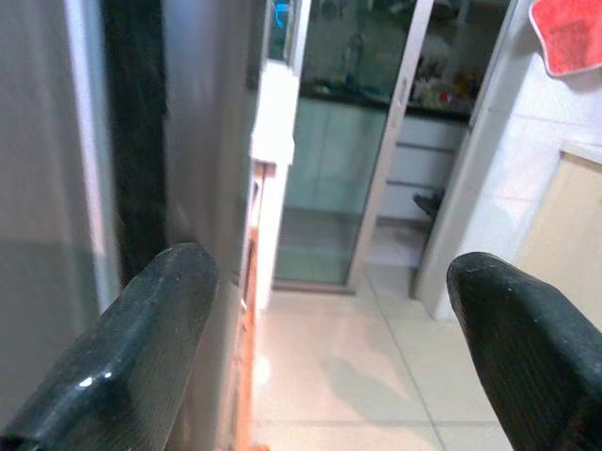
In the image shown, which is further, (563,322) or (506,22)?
(506,22)

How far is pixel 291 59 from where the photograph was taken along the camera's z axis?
1043 millimetres

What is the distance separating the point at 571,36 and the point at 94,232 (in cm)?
128.5

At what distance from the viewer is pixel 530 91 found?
107.8 cm

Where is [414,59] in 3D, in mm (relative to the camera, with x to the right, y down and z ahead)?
(332, -499, 1145)

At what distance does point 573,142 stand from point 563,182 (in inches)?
4.83

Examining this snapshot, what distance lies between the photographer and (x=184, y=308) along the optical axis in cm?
7.8

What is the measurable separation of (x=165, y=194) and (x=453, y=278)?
0.079 meters

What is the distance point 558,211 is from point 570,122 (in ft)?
0.879

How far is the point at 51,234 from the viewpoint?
106mm

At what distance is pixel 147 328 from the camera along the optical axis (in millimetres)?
64

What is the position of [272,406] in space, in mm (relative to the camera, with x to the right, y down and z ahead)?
(-84, 476, 994)

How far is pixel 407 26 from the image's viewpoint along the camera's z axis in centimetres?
112.3

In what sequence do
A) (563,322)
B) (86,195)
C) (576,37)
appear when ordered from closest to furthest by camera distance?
(563,322) → (86,195) → (576,37)

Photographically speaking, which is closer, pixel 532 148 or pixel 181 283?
pixel 181 283

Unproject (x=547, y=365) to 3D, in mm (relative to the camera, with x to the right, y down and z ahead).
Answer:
(41, 23, 63)

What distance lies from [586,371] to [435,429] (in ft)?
3.616

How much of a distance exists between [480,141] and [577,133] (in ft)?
0.885

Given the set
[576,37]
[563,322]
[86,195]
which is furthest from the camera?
[576,37]

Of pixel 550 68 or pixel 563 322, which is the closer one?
pixel 563 322

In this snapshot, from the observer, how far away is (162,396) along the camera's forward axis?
70mm

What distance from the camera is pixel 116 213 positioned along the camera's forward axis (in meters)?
0.105

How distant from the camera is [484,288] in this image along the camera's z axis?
84mm
